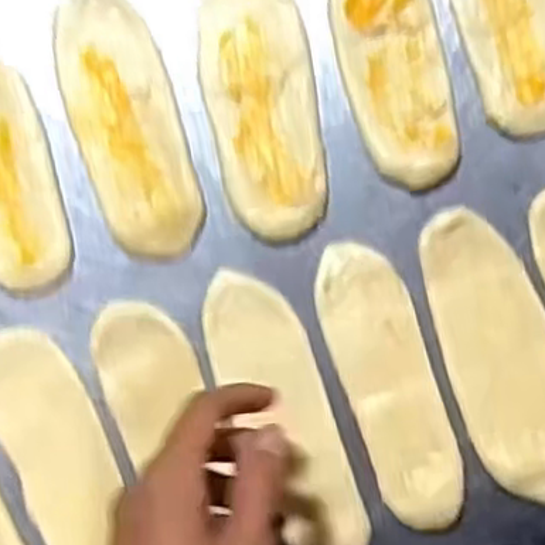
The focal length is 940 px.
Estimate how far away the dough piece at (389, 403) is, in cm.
54.5
